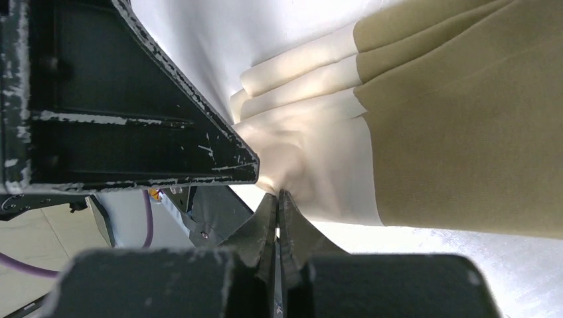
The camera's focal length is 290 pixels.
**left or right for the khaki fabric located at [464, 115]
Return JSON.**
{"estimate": "right"}

